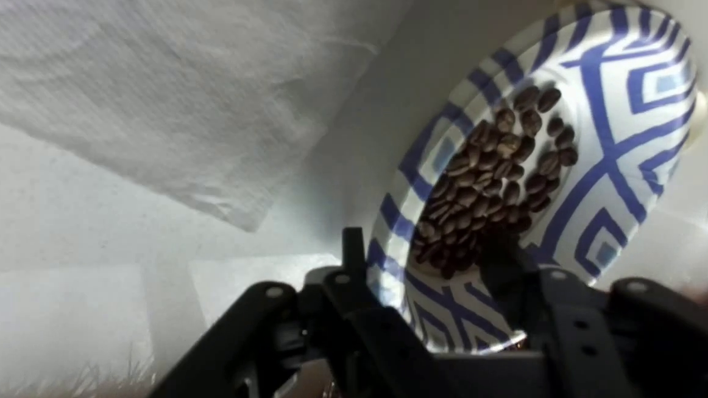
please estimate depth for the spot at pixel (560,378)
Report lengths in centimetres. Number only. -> 8.4
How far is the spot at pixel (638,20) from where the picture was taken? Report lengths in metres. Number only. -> 0.130
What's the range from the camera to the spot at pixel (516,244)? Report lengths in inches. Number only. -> 5.8
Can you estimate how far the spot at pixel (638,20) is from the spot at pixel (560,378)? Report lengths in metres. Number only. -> 0.106
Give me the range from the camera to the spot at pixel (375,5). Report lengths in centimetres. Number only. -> 12.9
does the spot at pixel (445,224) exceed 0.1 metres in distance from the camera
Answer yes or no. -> Yes
